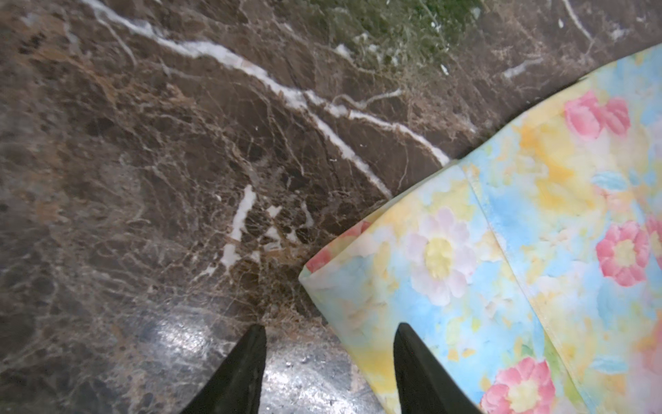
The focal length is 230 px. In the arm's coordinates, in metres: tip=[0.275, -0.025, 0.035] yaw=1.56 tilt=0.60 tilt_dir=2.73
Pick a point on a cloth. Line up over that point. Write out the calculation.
Cloth: at (511, 256)
Going straight down, the gripper lands at: (311, 315)
Gap right in the picture ≈ 0.124 m
Gap up in the picture ≈ 0.025 m
Picture right, in the arm's axes = (cos(yaw), sin(yaw)) = (cos(1.56), sin(1.56)) = (0.011, 1.000)
Picture up, in the arm's axes = (-sin(yaw), cos(yaw)) = (-1.000, 0.011)
Move = gap right × picture right + gap up × picture up = 0.124 × (0.011, 1.000) + 0.025 × (-1.000, 0.011) = (-0.024, 0.124) m
Target = tip + move = (0.275, -0.025) + (-0.024, 0.124) = (0.251, 0.099) m
Length of the move = √((-0.024)² + 0.124²) = 0.126 m
Lined up to begin with (within 0.02 m)? 0.126 ≥ 0.02, so no
